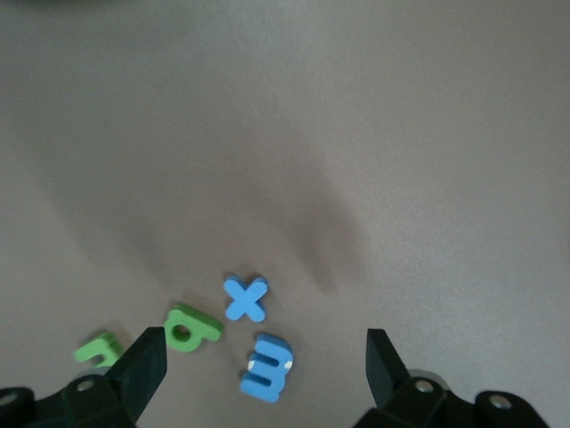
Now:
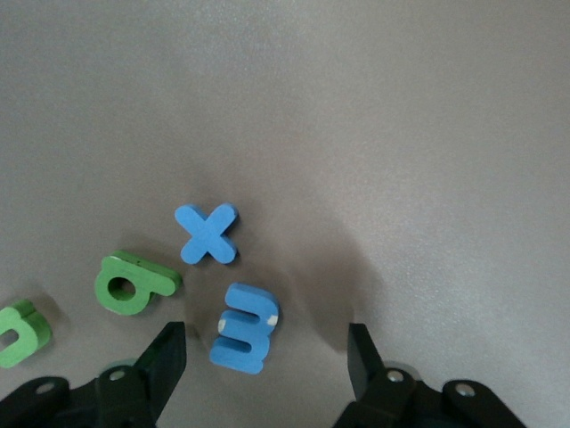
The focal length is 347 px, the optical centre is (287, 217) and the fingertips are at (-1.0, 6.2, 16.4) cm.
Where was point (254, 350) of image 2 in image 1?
[273, 385]
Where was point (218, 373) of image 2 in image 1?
[244, 400]
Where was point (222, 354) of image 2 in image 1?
[249, 386]
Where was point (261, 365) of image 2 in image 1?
[277, 396]
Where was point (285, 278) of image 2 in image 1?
[300, 335]
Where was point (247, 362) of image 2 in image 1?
[267, 393]
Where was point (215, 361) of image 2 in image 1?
[243, 390]
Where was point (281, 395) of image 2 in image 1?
[290, 419]
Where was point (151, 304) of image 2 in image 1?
[202, 346]
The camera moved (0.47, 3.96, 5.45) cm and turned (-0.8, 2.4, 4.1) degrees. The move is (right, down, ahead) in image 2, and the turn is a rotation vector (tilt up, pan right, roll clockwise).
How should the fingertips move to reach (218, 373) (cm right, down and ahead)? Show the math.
Match in image 1: (244, 400)
Lens distortion: small
Without the rotation = (244, 400) rotated by (0.8, -2.4, -4.1) degrees = (243, 398)
Parallax in x = 243 - 218 = 25 px
Pixels from centre = 243 - 287 = -44 px
Depth = (focal length * move right - pixels from centre * move ahead) / parallax = (347 * 0.47 - (-44) * 5.45) / 25 = (163.09 - (-239.8)) / 25 = 402.89 / 25 = 16.1 cm
Right of the camera = (x - centre x) * depth / focal length = (218 - 287) * 16.1 / 347 = -3.2 cm
Down from the camera = (y - centre y) * depth / focal length = (373 - 217) * 16.1 / 347 = 7.2 cm
From the fingertips = (right, down, depth) - fingertips = (-3.2, 7.2, 16.1) - (-1.0, 6.2, 16.4) = (-2.2, 1.0, -0.3) cm
Is that point where the fingertips would close? maybe
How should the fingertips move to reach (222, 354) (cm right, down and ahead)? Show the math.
Match in image 1: (249, 386)
Lens distortion: small
Without the rotation = (249, 386) rotated by (0.8, -2.4, -4.1) degrees = (247, 384)
Parallax in y = 384 - 354 = 30 px
Pixels from centre = 384 - 217 = 167 px
Depth = (focal length * move down - pixels from centre * move ahead) / parallax = (347 * 3.96 - 167 * 5.45) / 30 = (1374.12 - 910.15) / 30 = 463.97 / 30 = 15.5 cm
Right of the camera = (x - centre x) * depth / focal length = (222 - 287) * 15.5 / 347 = -2.9 cm
Down from the camera = (y - centre y) * depth / focal length = (354 - 217) * 15.5 / 347 = 6.1 cm
From the fingertips = (right, down, depth) - fingertips = (-2.9, 6.1, 15.5) - (-1.0, 6.2, 16.4) = (-1.9, -0.1, -0.9) cm
Is that point where the fingertips would close? yes
